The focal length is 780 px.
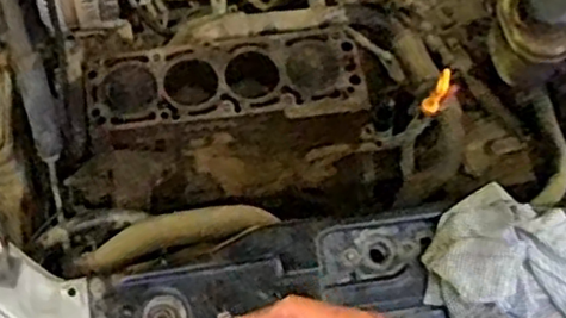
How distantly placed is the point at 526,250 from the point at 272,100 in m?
0.453

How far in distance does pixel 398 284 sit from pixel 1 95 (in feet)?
2.118

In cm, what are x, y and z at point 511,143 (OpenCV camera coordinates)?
(35.1, -2.3, 125.6)

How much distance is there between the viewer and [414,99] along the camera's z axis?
1.226 metres

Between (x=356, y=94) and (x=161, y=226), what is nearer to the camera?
(x=161, y=226)

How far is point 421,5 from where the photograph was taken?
1259 millimetres

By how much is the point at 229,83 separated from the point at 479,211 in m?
0.457

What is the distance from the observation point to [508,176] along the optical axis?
1.274 metres

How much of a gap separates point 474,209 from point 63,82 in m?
0.610

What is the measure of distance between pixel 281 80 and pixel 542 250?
474mm

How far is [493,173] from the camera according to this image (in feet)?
4.170

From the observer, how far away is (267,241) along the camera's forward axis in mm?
873

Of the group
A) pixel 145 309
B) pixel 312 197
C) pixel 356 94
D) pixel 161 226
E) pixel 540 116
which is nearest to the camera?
pixel 145 309

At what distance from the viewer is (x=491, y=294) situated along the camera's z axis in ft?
2.850

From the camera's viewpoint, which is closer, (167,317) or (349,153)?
(167,317)

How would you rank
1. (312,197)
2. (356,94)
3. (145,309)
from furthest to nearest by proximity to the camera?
(312,197), (356,94), (145,309)

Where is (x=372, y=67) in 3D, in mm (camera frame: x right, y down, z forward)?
(137, -143, 1246)

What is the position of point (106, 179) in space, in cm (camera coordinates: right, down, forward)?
(-26.3, 3.0, 113.2)

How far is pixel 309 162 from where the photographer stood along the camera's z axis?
1.266m

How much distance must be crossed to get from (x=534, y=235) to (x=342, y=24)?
511 mm

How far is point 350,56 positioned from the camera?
1234 millimetres

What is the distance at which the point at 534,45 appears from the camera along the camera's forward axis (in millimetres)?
1051

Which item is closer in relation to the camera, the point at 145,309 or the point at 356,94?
the point at 145,309
